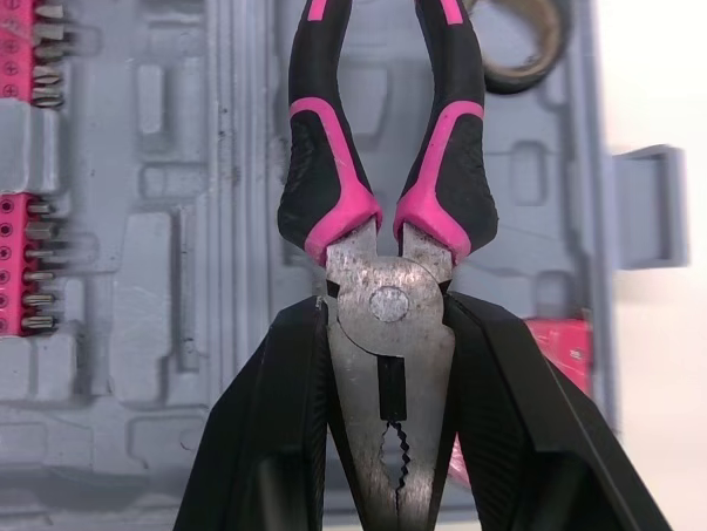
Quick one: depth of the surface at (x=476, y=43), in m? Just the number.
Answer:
0.108
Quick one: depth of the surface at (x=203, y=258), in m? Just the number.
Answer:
0.145
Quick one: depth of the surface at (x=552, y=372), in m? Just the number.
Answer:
0.065
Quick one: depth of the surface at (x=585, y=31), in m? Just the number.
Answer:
0.157
